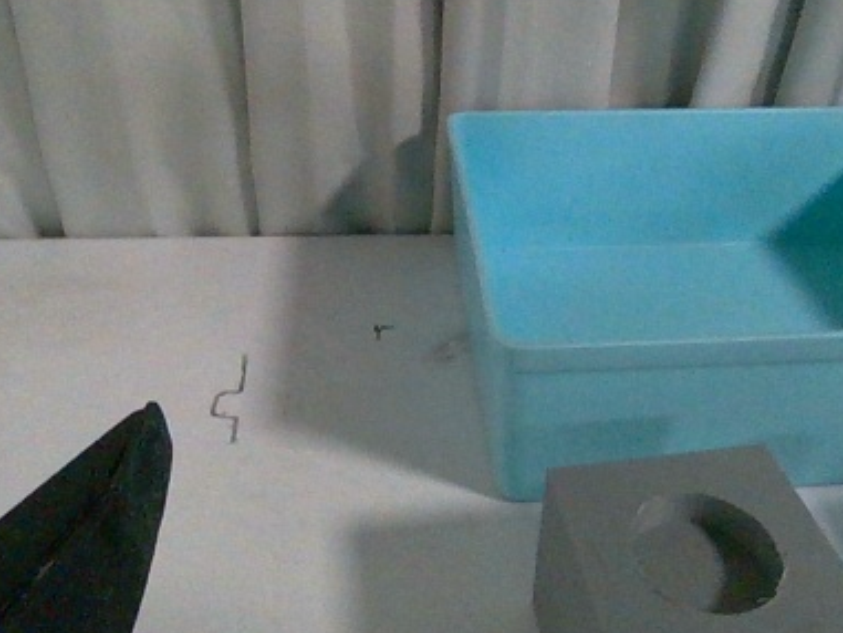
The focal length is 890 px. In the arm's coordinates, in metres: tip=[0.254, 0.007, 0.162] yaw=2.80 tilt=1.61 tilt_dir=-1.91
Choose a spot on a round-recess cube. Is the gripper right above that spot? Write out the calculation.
Round-recess cube: at (695, 605)
Where the gripper would land: below the picture
Gap right in the picture ≈ 0.086 m
Gap up in the picture ≈ 0.120 m
Picture right, in the arm's axes = (cos(yaw), sin(yaw)) = (cos(2.80), sin(2.80)) = (-0.942, 0.335)
Picture up, in the arm's axes = (-sin(yaw), cos(yaw)) = (-0.335, -0.942)
Move = gap right × picture right + gap up × picture up = 0.086 × (-0.942, 0.335) + 0.120 × (-0.335, -0.942) = (-0.121, -0.084) m
New position = tip + move = (0.254, 0.007) + (-0.121, -0.084) = (0.133, -0.077) m
Length of the move = √((-0.121)² + (-0.084)²) = 0.147 m
Lined up (within 0.02 m)? 0.147 ≥ 0.02, so no
